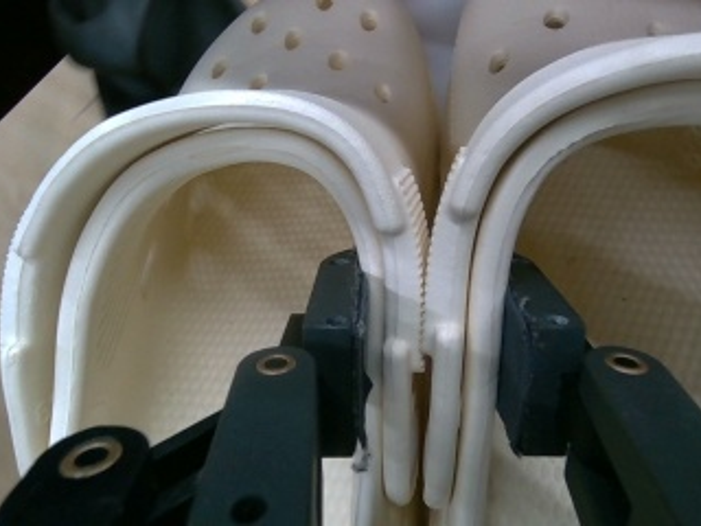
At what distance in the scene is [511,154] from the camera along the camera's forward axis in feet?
0.26

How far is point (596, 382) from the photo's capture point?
6.4cm

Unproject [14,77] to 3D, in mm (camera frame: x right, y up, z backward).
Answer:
(-268, 148, -398)

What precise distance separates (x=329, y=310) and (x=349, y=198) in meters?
0.02

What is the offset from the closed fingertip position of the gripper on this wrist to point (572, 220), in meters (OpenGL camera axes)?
(0.061, 0.021, -0.049)

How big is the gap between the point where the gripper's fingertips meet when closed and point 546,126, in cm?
4.8

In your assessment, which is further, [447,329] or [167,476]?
[447,329]

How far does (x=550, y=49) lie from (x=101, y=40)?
0.26 metres

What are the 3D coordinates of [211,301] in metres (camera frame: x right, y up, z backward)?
(-0.050, -0.014, -0.176)

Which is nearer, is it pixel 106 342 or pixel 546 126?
pixel 546 126

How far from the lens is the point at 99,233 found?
0.366 feet

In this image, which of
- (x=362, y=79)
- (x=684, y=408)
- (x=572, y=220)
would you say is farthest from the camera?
(x=572, y=220)

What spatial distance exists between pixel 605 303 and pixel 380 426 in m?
0.09

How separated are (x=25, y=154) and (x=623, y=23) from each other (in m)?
0.37

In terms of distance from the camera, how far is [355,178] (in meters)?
0.09

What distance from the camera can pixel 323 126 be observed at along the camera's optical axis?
0.09 m

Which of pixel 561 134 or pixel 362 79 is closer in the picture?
pixel 561 134

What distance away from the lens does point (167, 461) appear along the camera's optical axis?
0.215 feet

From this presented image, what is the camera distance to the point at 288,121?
0.09m

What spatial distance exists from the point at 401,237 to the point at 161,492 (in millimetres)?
55

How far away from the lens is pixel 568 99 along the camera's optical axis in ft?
0.24

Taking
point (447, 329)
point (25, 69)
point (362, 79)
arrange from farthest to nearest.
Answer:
point (25, 69) > point (362, 79) > point (447, 329)

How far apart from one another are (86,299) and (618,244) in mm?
158

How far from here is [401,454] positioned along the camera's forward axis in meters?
0.09

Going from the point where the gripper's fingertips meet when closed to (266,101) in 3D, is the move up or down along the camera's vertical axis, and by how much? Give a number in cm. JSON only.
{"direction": "up", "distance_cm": 3.5}

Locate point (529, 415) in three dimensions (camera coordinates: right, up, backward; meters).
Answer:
(0.029, -0.025, -0.075)

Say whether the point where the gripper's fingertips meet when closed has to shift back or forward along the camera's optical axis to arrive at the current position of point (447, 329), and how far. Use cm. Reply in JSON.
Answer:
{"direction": "back", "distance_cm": 2.4}
